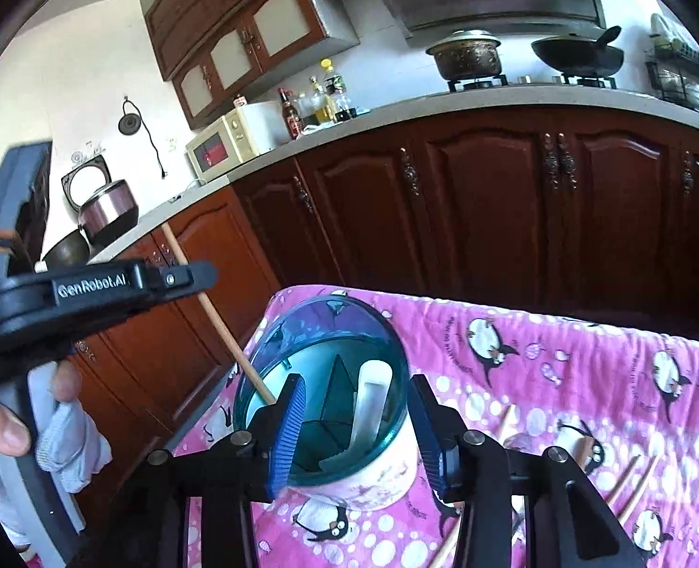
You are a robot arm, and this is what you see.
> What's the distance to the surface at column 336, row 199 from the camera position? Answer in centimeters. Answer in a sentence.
The surface at column 336, row 199 has a depth from the camera of 94.7 centimeters.
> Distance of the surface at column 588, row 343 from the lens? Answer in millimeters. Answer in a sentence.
The camera is separated from the surface at column 588, row 343 by 183 millimeters.
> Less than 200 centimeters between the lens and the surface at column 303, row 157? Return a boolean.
True
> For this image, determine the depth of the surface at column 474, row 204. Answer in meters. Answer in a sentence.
From the viewpoint of this photo, the surface at column 474, row 204 is 0.727 meters away.
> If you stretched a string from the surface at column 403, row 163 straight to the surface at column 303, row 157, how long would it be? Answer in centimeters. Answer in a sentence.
Going straight from the surface at column 403, row 163 to the surface at column 303, row 157 covers 34.3 centimeters.
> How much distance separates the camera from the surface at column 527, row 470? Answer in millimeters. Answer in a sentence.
Looking through the camera, the surface at column 527, row 470 is about 59 millimeters away.
